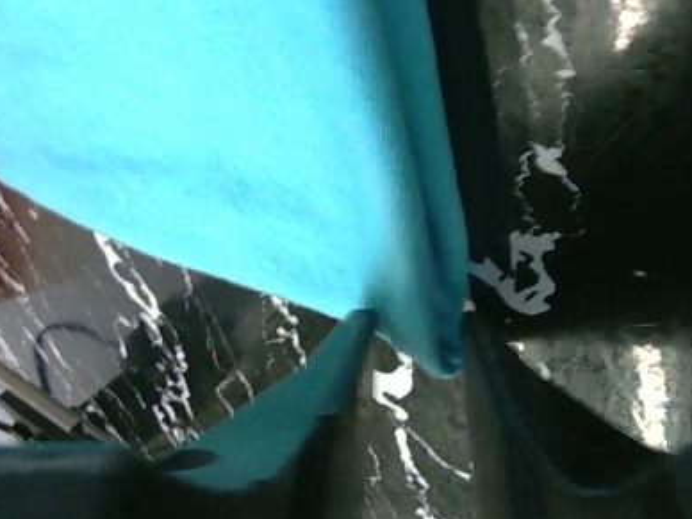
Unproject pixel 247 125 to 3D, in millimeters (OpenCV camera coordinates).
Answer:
(-19, -26, 139)

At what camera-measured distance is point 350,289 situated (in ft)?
0.484

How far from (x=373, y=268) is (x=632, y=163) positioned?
0.177 ft

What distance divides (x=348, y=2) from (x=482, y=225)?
0.163 feet

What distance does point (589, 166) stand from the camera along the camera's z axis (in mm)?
106

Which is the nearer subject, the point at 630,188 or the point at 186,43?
the point at 630,188

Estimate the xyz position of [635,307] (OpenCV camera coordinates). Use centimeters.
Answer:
(5.0, 0.8, 11.6)

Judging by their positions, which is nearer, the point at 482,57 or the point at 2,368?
the point at 482,57

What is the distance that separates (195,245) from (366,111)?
3.42 inches

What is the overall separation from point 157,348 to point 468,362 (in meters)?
0.204

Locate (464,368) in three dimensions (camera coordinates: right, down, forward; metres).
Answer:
(0.024, 0.022, 0.141)

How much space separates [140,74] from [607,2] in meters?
0.104

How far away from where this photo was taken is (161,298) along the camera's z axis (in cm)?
26.7

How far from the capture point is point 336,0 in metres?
0.101

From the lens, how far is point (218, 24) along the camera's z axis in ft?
0.415

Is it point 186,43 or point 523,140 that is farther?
point 186,43

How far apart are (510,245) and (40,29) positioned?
12.6 cm

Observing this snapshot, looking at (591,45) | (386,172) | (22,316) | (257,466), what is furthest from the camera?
(22,316)

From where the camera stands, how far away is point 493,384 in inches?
3.95

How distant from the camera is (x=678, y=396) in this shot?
12.1 cm

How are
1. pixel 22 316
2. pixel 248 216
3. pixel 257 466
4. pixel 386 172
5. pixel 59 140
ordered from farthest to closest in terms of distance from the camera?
pixel 22 316, pixel 59 140, pixel 248 216, pixel 386 172, pixel 257 466

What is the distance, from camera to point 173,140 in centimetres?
16.2

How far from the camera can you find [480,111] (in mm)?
114
